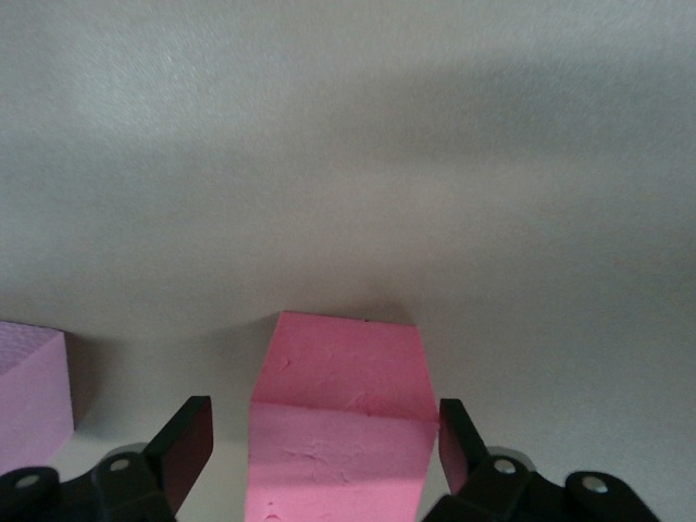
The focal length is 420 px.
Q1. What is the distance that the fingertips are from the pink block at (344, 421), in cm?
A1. About 3.7 centimetres.

